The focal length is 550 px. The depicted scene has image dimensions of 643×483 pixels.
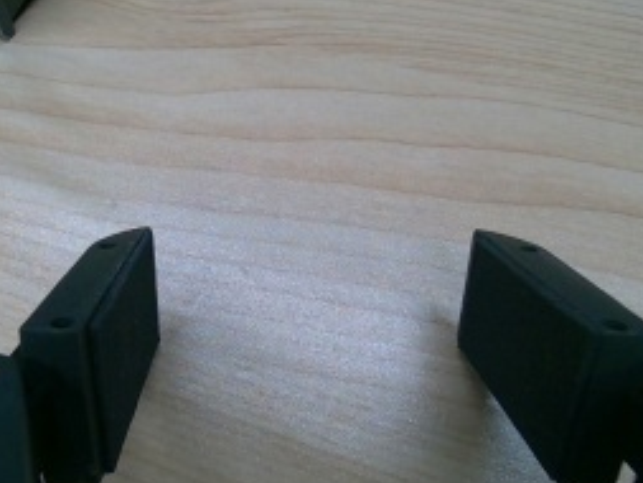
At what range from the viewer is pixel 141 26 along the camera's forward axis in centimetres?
14.8

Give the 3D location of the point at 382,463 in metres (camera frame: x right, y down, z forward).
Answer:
(0.011, 0.039, 0.098)

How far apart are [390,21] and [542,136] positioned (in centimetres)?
5.2

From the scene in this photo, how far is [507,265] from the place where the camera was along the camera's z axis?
3.32 inches

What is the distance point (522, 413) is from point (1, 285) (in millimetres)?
99

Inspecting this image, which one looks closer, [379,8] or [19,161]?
[19,161]

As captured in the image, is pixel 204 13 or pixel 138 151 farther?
pixel 204 13

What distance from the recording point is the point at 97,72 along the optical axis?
5.46 inches

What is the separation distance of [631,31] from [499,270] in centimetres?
11.7

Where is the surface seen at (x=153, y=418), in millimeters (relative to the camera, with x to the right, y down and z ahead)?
(-31, 32, 98)

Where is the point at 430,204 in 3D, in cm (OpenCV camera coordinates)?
(2.4, -0.8, 12.8)

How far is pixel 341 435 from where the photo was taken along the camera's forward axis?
10.0 centimetres

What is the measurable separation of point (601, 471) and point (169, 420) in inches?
2.68

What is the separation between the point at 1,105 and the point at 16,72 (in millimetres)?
11

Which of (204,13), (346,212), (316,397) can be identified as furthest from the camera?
(204,13)

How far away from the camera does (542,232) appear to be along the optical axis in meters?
0.128

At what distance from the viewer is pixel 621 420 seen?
0.227 ft

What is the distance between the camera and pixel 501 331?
0.085 metres

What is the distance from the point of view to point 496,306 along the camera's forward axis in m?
0.086

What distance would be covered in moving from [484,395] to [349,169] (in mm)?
57

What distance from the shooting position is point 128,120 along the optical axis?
0.132 m

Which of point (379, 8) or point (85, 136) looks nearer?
point (85, 136)

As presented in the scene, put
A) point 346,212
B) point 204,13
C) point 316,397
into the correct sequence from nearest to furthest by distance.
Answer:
1. point 316,397
2. point 346,212
3. point 204,13
